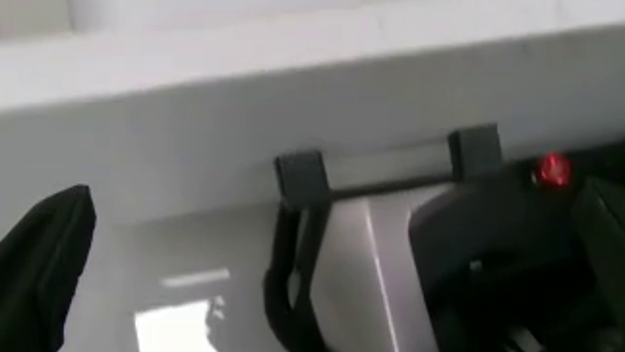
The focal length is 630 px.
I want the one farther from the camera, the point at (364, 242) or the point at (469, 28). point at (364, 242)
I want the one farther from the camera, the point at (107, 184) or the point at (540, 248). point at (540, 248)
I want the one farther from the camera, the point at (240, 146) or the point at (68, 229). point at (240, 146)
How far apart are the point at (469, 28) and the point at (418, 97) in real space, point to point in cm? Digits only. 4.8
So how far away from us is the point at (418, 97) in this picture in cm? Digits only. 24.1
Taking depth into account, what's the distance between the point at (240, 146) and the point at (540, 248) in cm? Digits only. 35.7
